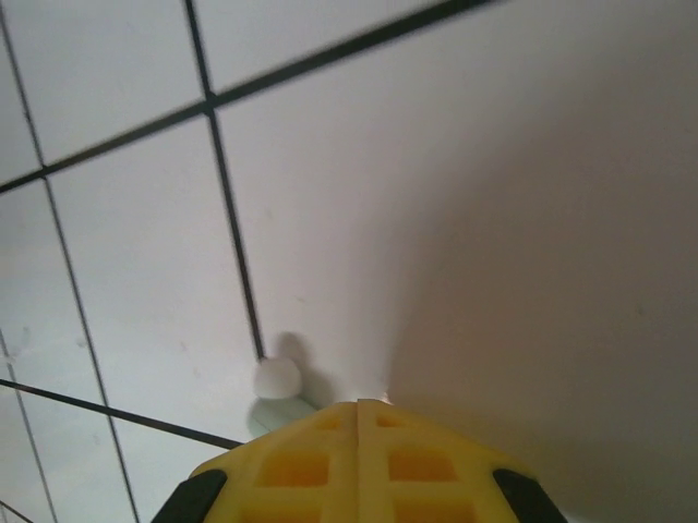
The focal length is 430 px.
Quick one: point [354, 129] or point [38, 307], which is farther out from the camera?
point [38, 307]
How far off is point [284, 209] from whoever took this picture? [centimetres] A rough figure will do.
10
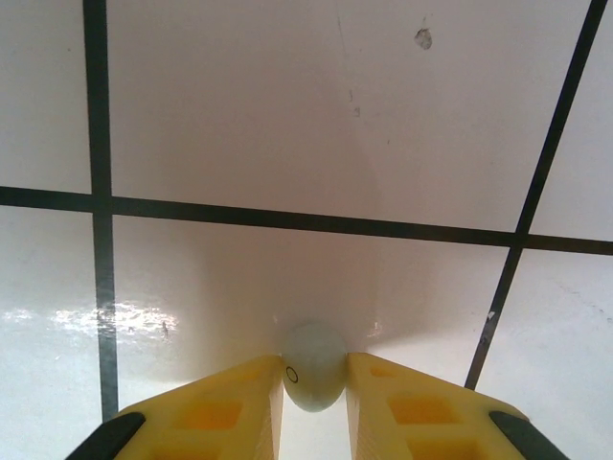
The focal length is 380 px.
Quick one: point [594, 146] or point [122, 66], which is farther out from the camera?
point [594, 146]
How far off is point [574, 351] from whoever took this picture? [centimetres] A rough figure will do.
11
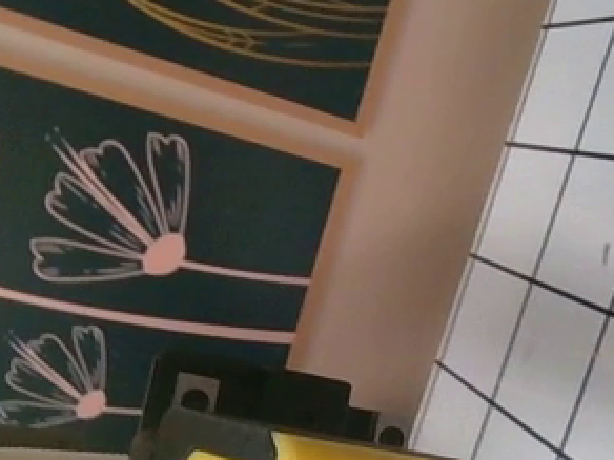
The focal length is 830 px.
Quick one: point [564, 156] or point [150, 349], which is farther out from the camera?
point [150, 349]
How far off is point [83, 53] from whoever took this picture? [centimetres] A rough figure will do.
70
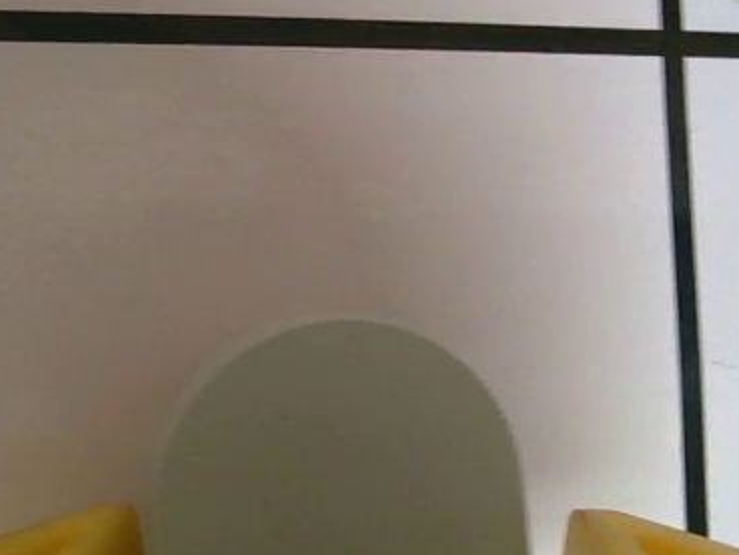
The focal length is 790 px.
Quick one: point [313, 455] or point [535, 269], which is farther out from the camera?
point [535, 269]
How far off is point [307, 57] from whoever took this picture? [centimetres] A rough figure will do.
10
